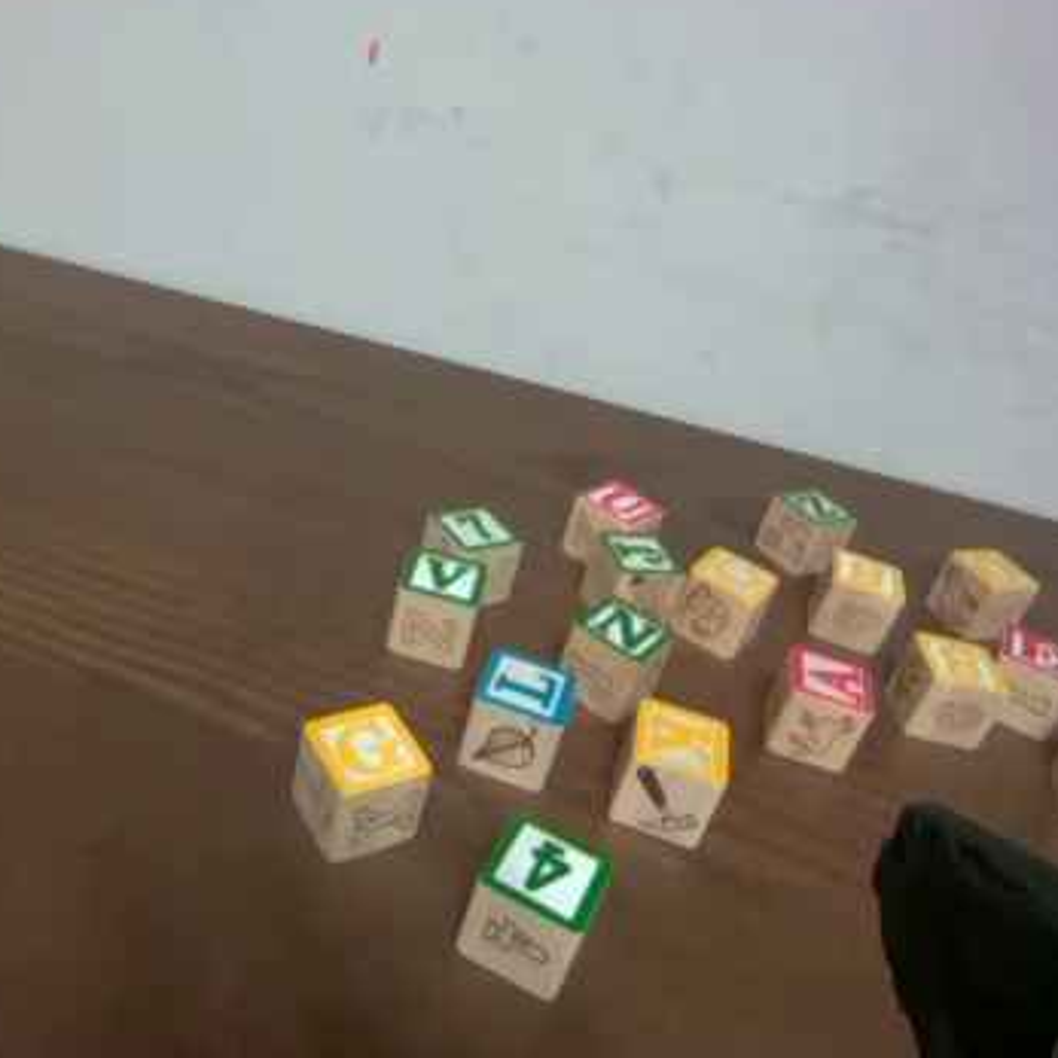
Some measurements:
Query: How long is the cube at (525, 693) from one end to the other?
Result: 0.041m
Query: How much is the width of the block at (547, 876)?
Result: 0.029m
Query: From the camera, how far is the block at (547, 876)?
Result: 0.264m
